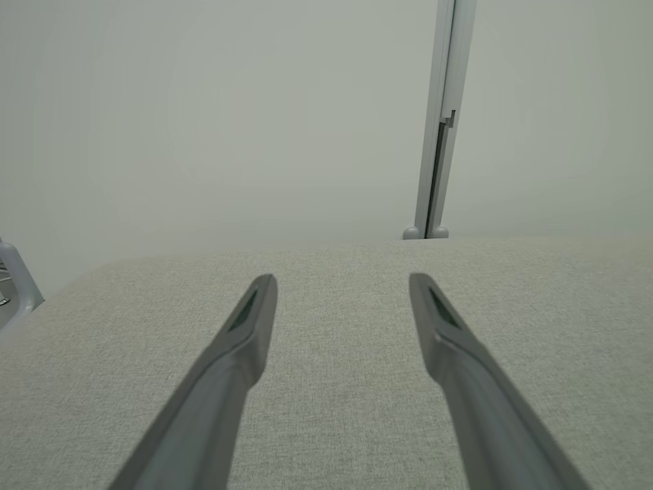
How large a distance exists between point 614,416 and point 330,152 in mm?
644

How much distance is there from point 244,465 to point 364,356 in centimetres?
11.6

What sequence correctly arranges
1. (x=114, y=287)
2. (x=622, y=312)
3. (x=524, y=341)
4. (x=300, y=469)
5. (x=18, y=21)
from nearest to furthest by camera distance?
(x=300, y=469)
(x=524, y=341)
(x=622, y=312)
(x=114, y=287)
(x=18, y=21)

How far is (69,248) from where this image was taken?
0.82m

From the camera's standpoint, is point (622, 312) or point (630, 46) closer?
point (622, 312)

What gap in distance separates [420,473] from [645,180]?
0.96 meters

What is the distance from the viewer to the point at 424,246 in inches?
17.64

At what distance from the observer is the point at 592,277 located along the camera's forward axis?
1.166ft

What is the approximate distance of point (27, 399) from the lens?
25.9 cm

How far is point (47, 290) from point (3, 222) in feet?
0.63

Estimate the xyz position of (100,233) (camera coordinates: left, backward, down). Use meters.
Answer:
(0.528, -0.808, -0.028)

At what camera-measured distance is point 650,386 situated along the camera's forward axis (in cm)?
22.3

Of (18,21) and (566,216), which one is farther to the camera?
(566,216)

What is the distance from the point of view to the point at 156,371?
0.27 metres

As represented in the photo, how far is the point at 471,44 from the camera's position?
0.63 meters

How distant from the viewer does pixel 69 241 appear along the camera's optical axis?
816 mm

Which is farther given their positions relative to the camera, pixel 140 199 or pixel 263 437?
pixel 140 199

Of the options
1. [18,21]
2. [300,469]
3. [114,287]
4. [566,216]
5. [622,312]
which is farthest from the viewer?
[566,216]

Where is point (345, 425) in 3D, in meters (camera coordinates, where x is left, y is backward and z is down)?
(-0.013, -0.217, 0.122)

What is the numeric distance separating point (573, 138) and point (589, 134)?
0.04 meters

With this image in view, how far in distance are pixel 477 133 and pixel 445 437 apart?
67.0 centimetres

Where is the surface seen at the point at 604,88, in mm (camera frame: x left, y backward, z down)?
(-589, -654, -334)

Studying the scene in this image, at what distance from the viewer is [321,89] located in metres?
0.67
